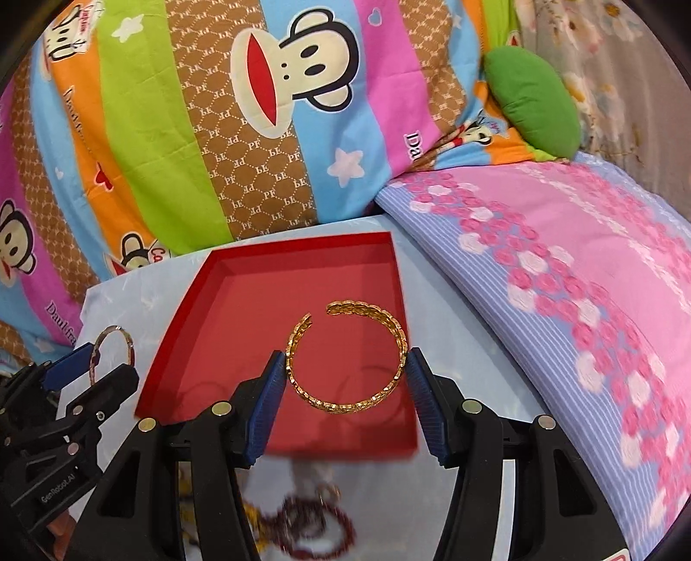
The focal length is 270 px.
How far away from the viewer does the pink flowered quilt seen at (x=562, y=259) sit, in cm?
The depth is 25.0 centimetres.

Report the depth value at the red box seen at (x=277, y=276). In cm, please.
About 34.5 centimetres from the camera.

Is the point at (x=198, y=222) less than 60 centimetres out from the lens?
Yes

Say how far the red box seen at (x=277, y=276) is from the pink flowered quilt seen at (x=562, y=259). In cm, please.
37.0 centimetres

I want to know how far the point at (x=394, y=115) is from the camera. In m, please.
Roughly 0.366 metres.

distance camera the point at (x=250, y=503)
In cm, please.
The camera is 15.5 centimetres from the point at (x=250, y=503).

